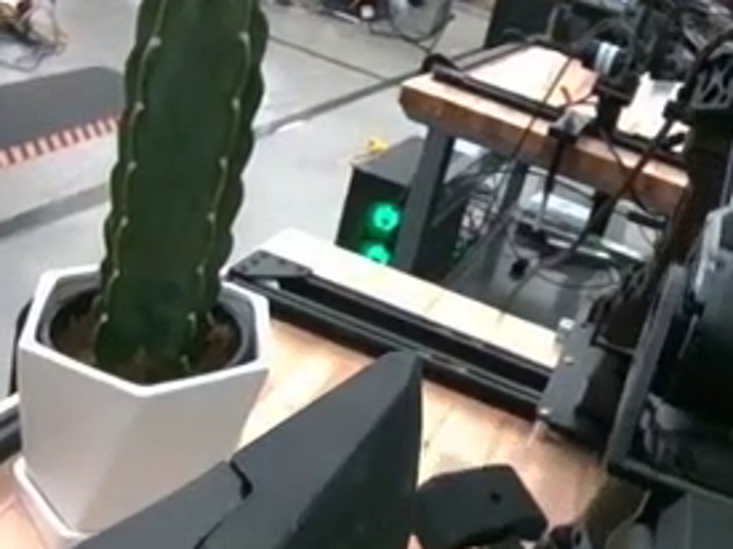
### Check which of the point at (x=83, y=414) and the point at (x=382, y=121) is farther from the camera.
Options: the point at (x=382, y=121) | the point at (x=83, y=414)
the point at (x=382, y=121)

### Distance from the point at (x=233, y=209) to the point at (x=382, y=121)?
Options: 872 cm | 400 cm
400 cm

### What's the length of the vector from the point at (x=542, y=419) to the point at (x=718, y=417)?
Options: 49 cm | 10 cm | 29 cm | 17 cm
49 cm

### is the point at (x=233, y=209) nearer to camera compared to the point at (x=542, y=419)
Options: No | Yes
Yes

